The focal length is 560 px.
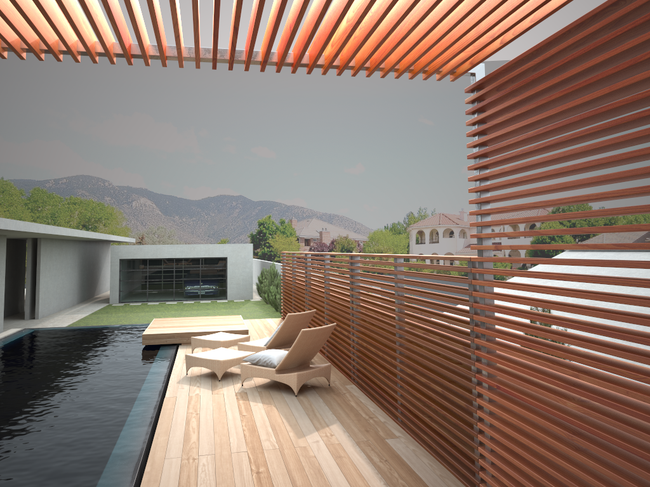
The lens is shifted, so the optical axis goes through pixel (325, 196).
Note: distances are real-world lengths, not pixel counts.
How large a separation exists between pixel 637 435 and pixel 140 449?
4.27m

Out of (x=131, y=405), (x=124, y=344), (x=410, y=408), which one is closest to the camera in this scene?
(x=410, y=408)

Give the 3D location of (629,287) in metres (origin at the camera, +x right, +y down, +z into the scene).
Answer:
(6.52, 1.95, 12.01)

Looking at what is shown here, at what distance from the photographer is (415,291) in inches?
211

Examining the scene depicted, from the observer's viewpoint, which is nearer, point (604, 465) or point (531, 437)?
point (604, 465)

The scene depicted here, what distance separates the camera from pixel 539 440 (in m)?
3.44

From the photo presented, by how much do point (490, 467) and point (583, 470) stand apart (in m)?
1.05

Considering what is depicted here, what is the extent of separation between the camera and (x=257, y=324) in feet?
44.2

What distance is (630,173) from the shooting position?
262 cm

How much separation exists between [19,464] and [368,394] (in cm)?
375

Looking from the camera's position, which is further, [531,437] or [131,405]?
[131,405]

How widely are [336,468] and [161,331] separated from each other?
706 cm

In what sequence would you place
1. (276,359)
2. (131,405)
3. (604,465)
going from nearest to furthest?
(604,465) → (131,405) → (276,359)

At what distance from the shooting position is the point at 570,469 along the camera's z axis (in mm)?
3039

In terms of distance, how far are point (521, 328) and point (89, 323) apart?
18682mm

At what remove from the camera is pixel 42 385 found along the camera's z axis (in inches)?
303

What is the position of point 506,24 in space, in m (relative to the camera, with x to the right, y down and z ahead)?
(1.06, -1.01, 3.28)

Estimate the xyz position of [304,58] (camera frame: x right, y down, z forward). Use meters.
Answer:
(-0.15, -0.98, 3.95)

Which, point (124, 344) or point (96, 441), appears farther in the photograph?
point (124, 344)

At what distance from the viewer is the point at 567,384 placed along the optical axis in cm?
309

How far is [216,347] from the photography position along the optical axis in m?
9.46

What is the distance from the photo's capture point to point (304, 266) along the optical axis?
1129cm

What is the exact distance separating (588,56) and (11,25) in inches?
124
